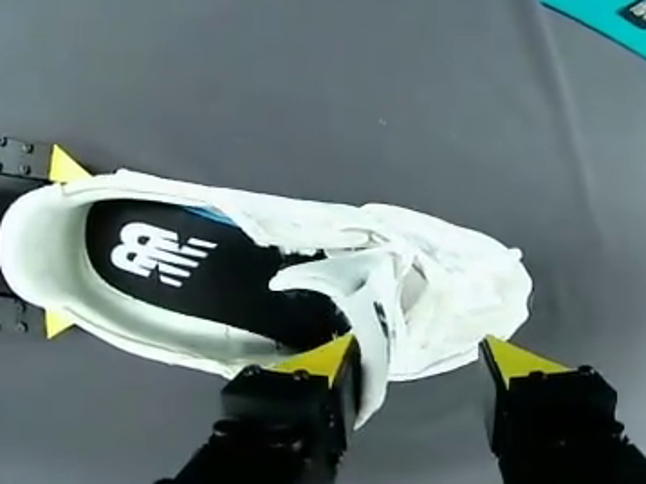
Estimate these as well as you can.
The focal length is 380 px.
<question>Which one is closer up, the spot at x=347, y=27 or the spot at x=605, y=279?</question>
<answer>spot at x=347, y=27</answer>
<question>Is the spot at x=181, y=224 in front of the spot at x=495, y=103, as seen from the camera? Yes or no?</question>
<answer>Yes.</answer>
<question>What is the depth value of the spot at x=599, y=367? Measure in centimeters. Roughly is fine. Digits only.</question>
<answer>29</answer>
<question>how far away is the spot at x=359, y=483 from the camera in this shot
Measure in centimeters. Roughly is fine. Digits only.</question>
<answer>25</answer>
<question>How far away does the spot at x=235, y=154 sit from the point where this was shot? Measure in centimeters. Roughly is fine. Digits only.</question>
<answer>24</answer>
